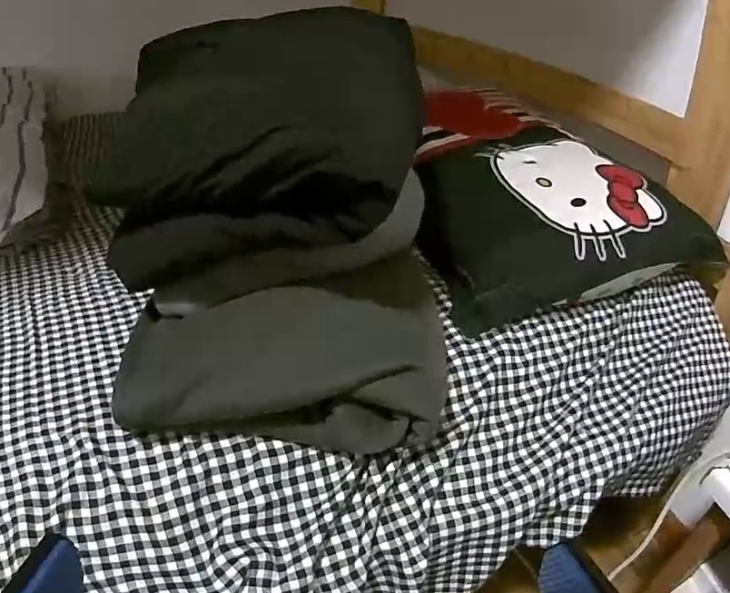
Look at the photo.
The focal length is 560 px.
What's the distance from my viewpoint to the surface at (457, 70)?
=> 1239mm.
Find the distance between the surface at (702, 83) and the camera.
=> 711mm.
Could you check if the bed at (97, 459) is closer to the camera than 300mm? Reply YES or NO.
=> NO.
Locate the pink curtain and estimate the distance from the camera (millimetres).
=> I can't see the pink curtain here.
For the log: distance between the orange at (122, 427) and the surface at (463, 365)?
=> I can't spot any orange.
